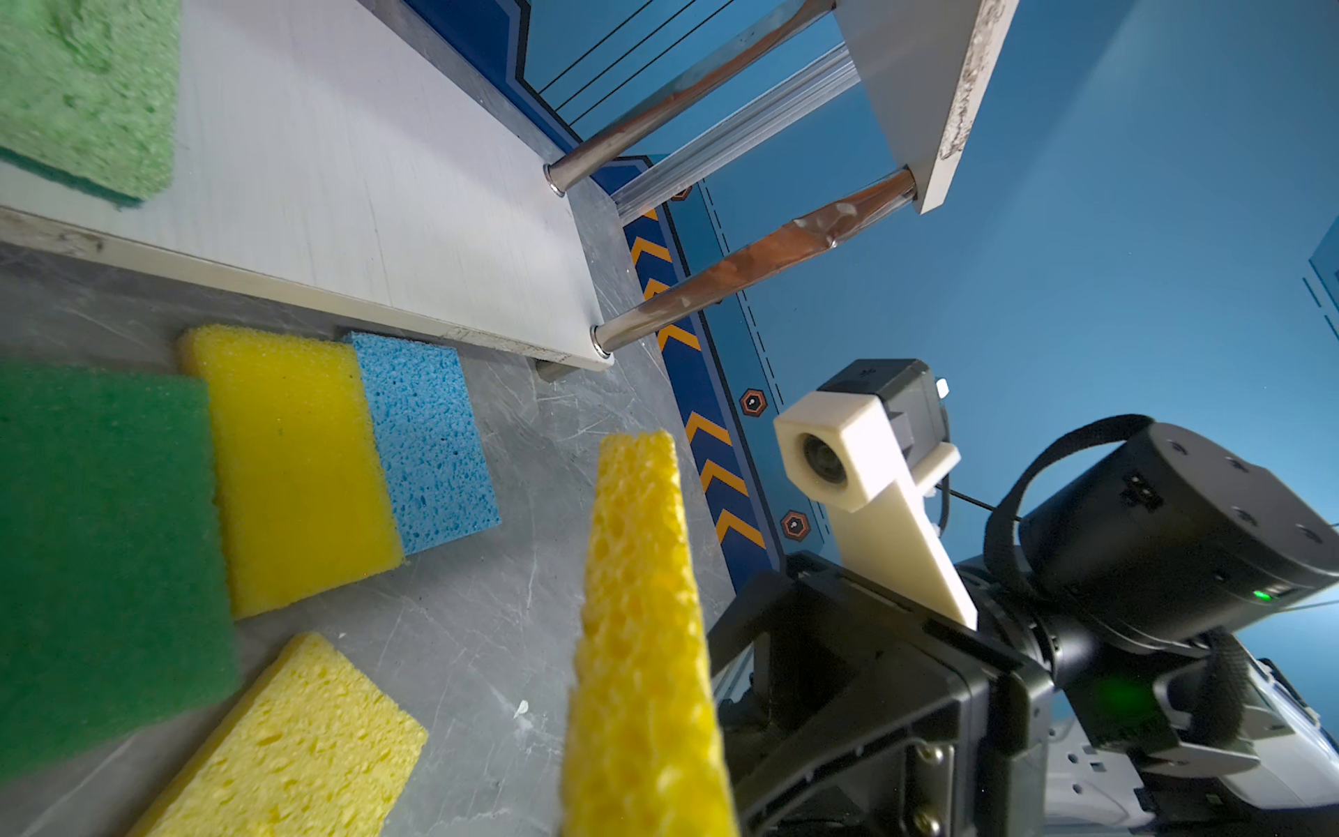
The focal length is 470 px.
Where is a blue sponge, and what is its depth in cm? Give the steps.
Position in the image: (429, 448)
Opposite edges: (402, 339), (453, 539)
Size in the image = √((453 − 402)² + (539 − 339)²) = 206 px
Actual size ≈ 11.9 cm
Depth = focal length × actual size ÷ size in the image = 470 × 11.9 ÷ 206 = 27.2 cm
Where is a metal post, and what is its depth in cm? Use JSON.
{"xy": [713, 71], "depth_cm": 38.1}
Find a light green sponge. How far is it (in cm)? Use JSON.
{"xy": [104, 91], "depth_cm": 13.8}
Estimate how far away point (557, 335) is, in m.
0.365
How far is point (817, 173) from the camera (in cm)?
76.0
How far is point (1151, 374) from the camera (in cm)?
58.5
